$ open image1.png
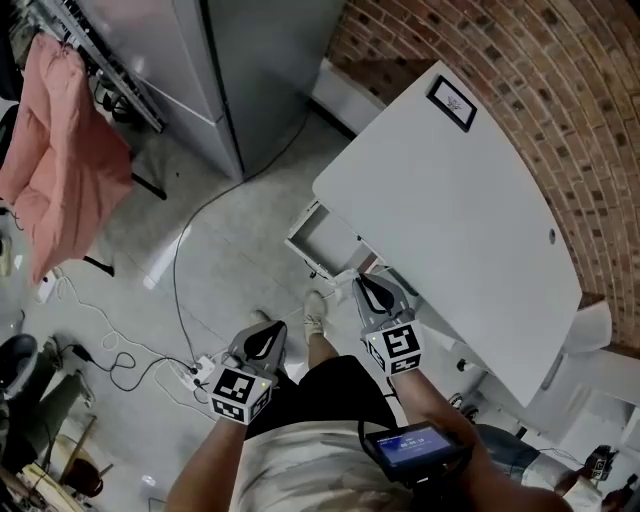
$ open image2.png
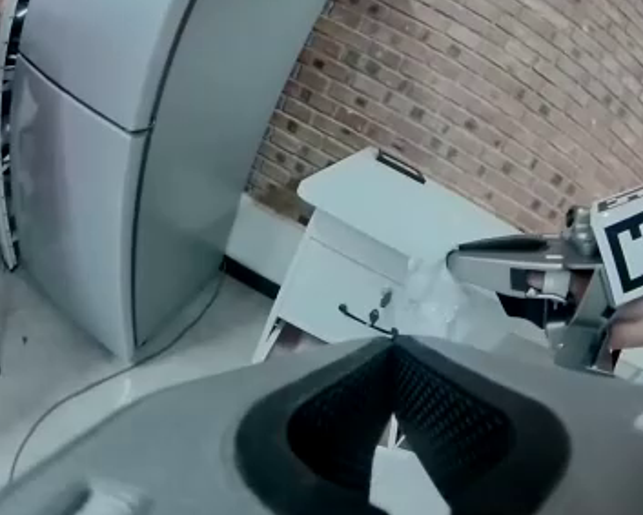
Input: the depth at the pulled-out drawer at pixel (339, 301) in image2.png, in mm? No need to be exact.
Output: About 490 mm.
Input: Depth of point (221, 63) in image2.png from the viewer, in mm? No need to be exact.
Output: About 480 mm.
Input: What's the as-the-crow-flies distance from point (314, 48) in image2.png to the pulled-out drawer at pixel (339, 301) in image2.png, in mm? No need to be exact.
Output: About 805 mm.
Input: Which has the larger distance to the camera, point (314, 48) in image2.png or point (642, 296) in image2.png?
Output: Point (314, 48) in image2.png.
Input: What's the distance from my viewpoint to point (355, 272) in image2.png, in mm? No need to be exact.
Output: About 452 mm.
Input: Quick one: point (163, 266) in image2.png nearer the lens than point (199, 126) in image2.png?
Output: No.
